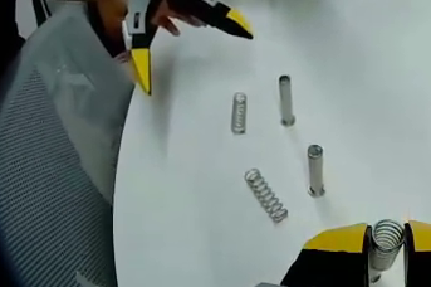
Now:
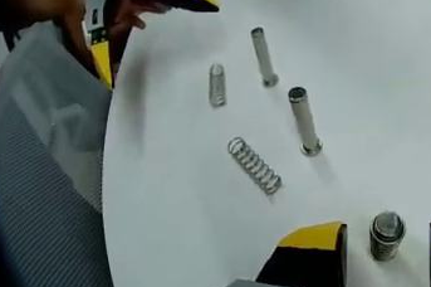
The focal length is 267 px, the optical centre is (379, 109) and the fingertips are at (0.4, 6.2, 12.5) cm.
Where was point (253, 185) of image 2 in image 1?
[262, 211]
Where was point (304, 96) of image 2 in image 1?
[320, 154]
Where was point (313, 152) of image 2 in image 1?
[318, 194]
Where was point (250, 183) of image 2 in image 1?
[260, 209]
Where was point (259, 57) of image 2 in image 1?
[282, 98]
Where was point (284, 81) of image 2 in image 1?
[299, 123]
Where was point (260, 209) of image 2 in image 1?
[266, 234]
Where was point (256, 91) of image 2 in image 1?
[274, 127]
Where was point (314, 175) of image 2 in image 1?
[317, 214]
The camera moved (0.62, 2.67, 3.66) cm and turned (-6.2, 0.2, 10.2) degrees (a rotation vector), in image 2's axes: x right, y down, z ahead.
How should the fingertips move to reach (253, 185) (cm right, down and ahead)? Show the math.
Match in image 1: (262, 211)
Lens distortion: large, but it has little effect on this depth
With the camera's turn undone = (262, 211) rotated by (6.2, -0.2, -10.2) degrees = (282, 198)
Parallax in x = 282 − 253 = 29 px
Pixels from centre = 282 − 379 = -97 px
Depth = (focal length × move right − pixels from centre × move ahead) / parallax = (267 × 0.62 − (-97) × 3.66) / 29 = (165.54 − (-355.02)) / 29 = 520.56 / 29 = 18.0 cm
Right of the camera ≈ -9.5 cm
Down from the camera ≈ 5.7 cm
From the fingertips = (right, down, depth) − fingertips = (-9.5, 5.7, 18.0) − (0.4, 6.2, 12.5) = (-9.9, -0.5, 5.5) cm
Is that point where the fingertips would close? no
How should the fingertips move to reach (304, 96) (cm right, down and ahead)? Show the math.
Match in image 1: (320, 154)
Lens distortion: too large to triangulate
Depth by eye ≈ 15.5 cm
Right of the camera ≈ -4.5 cm
Down from the camera ≈ -0.8 cm
From the fingertips = (right, down, depth) − fingertips = (-4.5, -0.8, 15.5) − (0.4, 6.2, 12.5) = (-4.9, -7.0, 3.0) cm
Is that point where the fingertips would close? no
